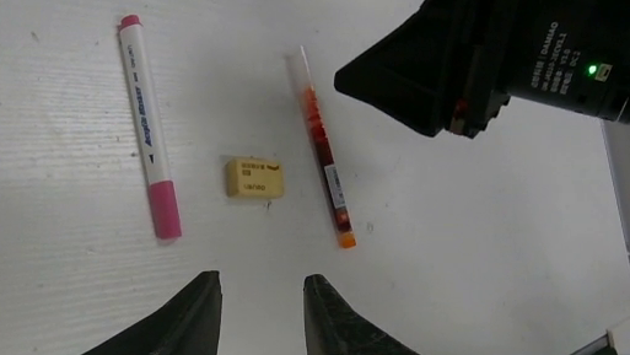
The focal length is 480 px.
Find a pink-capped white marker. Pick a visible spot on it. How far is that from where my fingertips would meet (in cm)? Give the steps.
Where the fingertips would meet: pixel (260, 282), depth ≈ 14.9 cm
Pink-capped white marker: pixel (162, 199), depth ≈ 25.4 cm
Forward = object depth − fingertip depth = 25.4 − 14.9 = 10.5 cm
Right of the fingertips ≈ -5.6 cm
Down from the fingertips ≈ -3.3 cm
Distance = √(forward² + right² + down²) = √(10.5² + (-5.6)² + (-3.3)²) = 12.3 cm
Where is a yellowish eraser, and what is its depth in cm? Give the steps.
Pixel: (253, 177)
Edge pixels: (226, 178), (283, 178)
Size in pixels = 283 − 226 = 57 px
Real size ≈ 3.5 cm
Distance = focal length × real size / size in pixels = 480 × 3.5 / 57 = 29.5 cm
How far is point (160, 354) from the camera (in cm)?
8.4
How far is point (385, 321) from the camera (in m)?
0.35
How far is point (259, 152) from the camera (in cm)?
30.3
